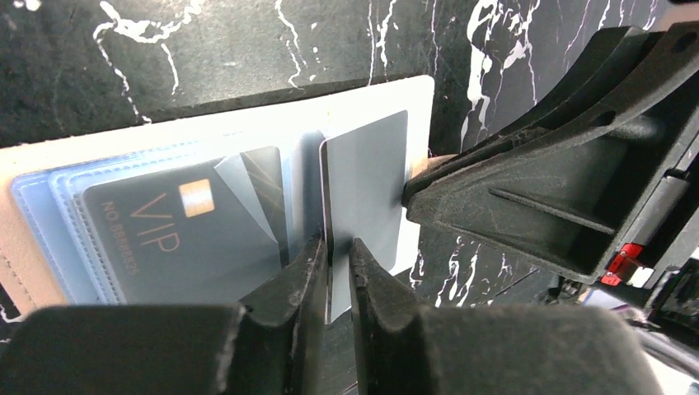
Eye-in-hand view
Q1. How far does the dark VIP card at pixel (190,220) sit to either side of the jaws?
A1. left by 5 centimetres

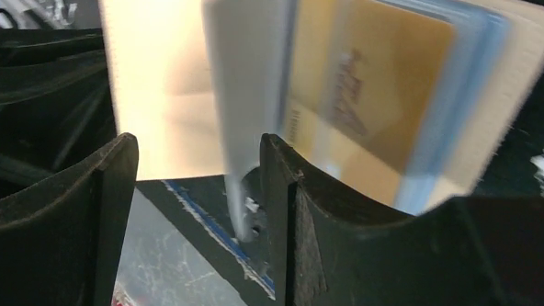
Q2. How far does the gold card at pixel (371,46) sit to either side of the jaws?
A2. right by 6 centimetres

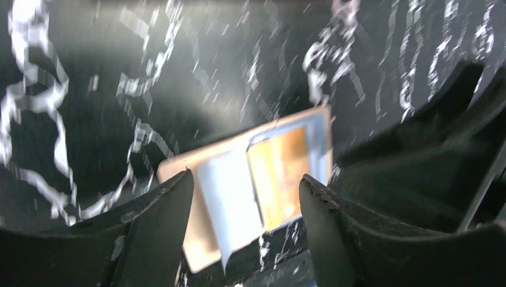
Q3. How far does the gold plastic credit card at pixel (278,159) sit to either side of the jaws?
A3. right by 3 centimetres

